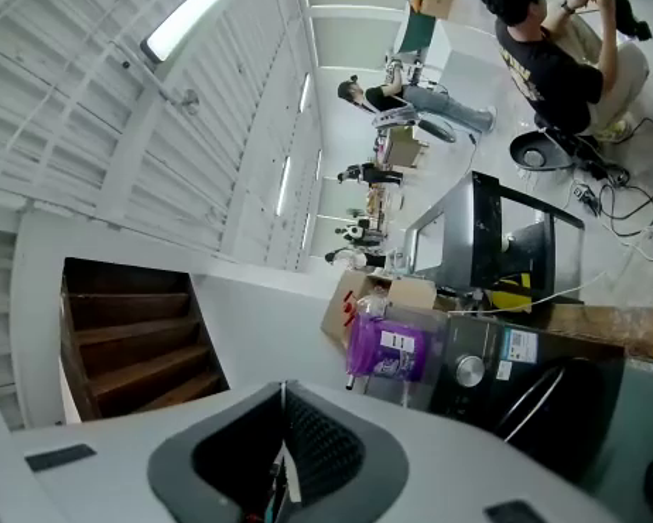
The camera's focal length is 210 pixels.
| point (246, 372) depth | 172 cm |
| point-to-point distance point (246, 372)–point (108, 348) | 121 cm |
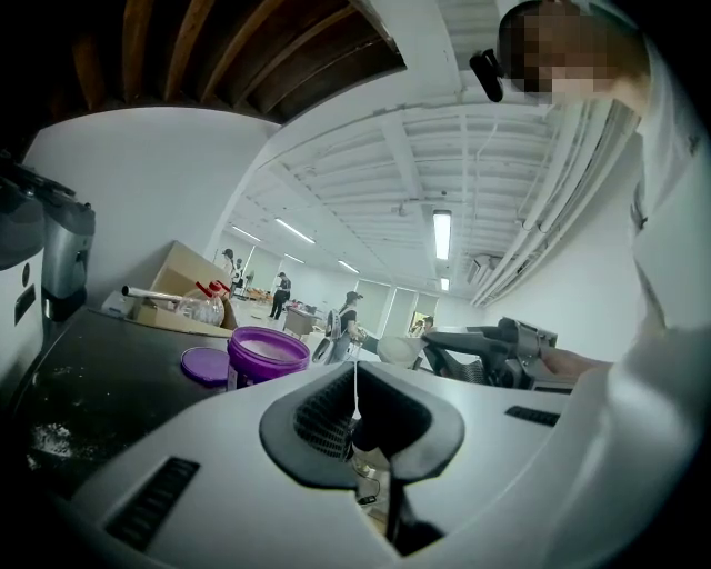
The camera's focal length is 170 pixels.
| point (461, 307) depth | 420 cm |
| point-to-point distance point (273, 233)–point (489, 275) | 533 cm |
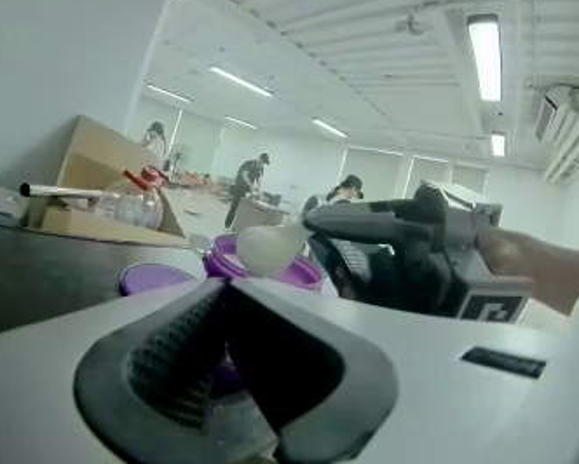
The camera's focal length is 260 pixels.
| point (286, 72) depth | 329 cm |
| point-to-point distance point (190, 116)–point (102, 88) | 432 cm |
